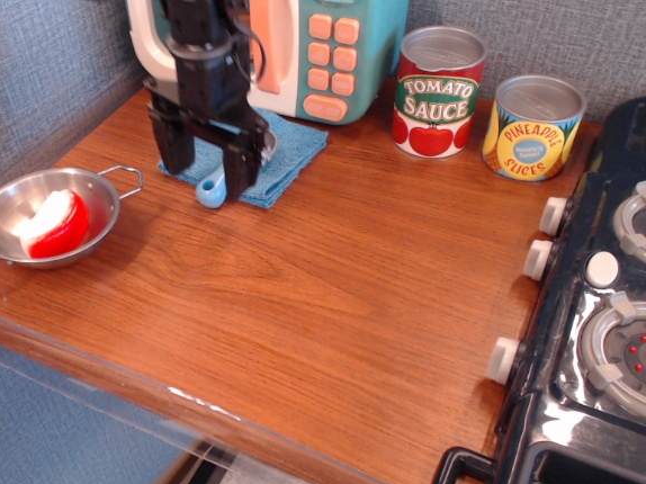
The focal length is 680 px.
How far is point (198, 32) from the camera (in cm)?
41.1
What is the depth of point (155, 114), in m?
0.476
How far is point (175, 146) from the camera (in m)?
0.496
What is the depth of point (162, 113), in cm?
47.5
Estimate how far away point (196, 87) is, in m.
0.438
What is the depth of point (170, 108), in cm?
48.0
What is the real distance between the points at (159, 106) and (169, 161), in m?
0.042
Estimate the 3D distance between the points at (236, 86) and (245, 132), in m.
0.033
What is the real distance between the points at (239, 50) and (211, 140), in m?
0.064
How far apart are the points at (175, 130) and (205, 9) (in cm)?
10.8
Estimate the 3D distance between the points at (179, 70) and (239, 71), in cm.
4.0
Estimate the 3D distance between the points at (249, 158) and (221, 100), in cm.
4.2
